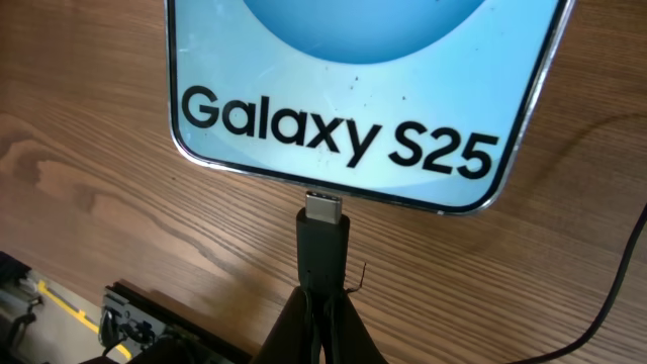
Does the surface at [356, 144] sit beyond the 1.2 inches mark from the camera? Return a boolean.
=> True
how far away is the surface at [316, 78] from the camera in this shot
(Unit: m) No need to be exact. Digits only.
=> 0.06
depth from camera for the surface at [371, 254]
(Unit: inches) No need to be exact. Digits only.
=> 14
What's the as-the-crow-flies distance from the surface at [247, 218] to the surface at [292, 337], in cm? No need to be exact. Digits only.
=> 34
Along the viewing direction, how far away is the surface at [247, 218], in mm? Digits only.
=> 393
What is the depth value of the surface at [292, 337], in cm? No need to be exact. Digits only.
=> 6
